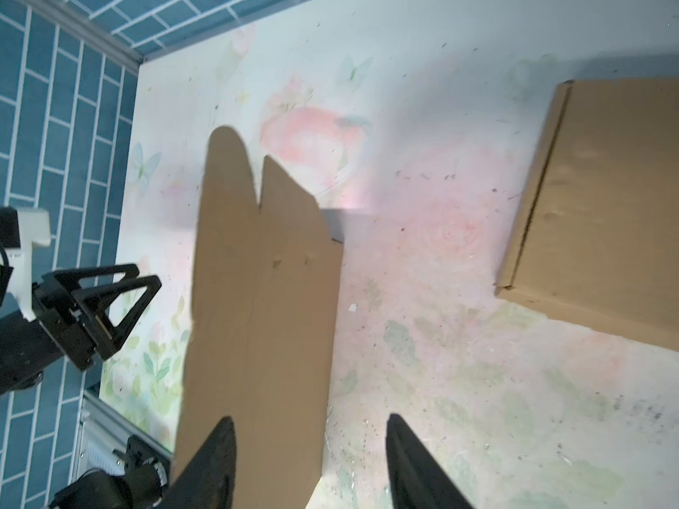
Prompt: What forward advance puts the fingertips level with the cardboard near (x=606, y=260) in inches? Tell me briefly.
Response: 5.0 inches forward.

Prompt: Lateral offset, tool tip to the cardboard near (x=606, y=260) in inches? Tell me briefly.
Response: Probably 8.8 inches to the right.

